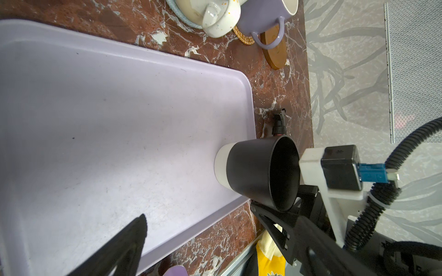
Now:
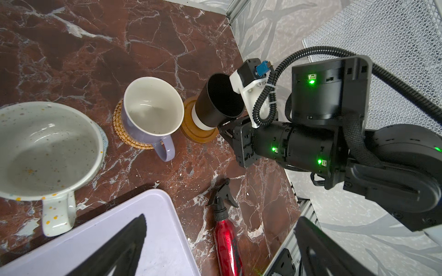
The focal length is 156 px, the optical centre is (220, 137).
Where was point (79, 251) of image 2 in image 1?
[189, 86]
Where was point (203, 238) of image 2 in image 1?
hidden
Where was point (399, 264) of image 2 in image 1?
[390, 235]
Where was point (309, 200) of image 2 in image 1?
hidden
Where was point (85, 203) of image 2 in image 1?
[196, 49]
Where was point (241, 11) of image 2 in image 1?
out of view
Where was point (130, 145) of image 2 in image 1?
hidden
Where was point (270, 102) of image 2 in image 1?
moved
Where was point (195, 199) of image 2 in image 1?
[260, 109]
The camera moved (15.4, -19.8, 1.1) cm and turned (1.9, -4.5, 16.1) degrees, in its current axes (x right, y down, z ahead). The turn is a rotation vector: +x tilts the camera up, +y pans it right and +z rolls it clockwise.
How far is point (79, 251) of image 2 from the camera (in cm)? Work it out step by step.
Match in image 1: (189, 86)
Lens distortion: small, but non-square pixels can throw off triangulation
Estimated depth ~ 21.6 cm
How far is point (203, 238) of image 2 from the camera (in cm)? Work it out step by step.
Match in image 1: hidden, so can't triangulate
Estimated depth ~ 32.4 cm
